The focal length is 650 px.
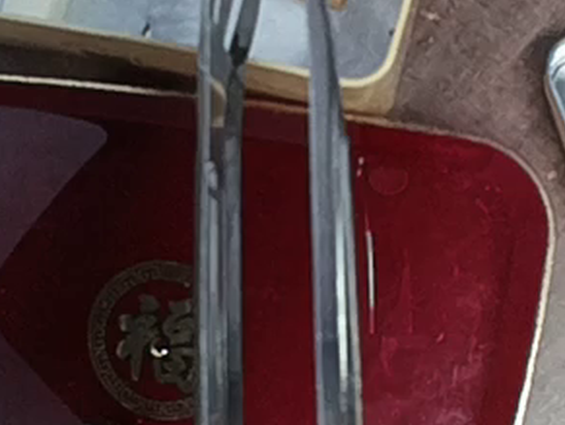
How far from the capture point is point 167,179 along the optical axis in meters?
0.221

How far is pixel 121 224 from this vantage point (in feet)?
0.731

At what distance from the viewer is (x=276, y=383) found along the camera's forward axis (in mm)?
211

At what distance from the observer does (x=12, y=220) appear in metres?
0.230

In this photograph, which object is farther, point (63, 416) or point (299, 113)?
point (63, 416)

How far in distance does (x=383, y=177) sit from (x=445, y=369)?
6.6 cm

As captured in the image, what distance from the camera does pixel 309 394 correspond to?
0.209 metres

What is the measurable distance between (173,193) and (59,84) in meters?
0.055

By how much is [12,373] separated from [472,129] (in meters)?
0.187

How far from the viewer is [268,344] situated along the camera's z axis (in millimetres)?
212

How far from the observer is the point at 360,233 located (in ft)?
0.687

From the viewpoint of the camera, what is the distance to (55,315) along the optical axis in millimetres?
224

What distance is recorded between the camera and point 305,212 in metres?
0.213

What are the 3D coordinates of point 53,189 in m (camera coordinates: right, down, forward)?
(-0.083, -0.009, 0.228)

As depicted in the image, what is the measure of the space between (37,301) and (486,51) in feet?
0.596

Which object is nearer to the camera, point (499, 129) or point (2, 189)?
point (499, 129)

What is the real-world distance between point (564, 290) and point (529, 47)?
0.082 m

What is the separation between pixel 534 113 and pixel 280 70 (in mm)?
93

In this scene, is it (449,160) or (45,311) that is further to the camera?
(45,311)

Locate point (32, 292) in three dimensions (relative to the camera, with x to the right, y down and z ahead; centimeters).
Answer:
(-9.2, 2.9, 22.7)

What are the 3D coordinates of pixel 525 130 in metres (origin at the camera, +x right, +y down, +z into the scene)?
(0.081, -0.027, 0.206)
